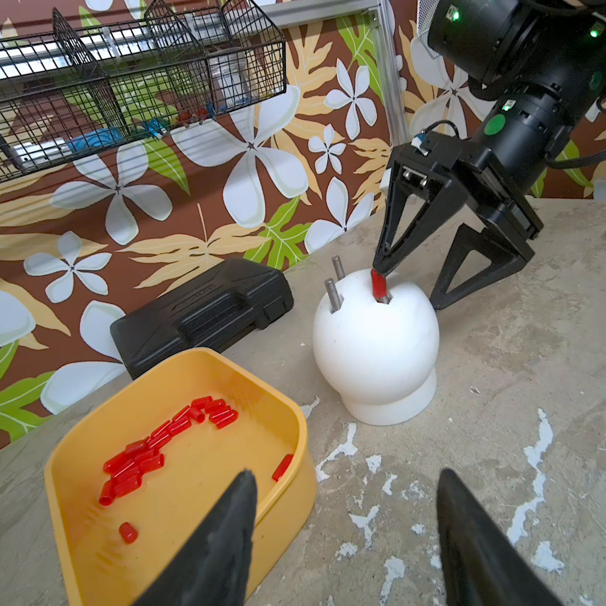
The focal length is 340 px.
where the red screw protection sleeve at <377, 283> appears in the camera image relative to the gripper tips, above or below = Above.
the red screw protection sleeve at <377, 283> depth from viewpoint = 26.4 centimeters.
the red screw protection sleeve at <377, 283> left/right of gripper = Right.
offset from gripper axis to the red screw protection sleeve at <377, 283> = 2.3 centimeters right, 2.2 centimeters down.
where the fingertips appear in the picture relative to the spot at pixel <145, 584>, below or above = Above.
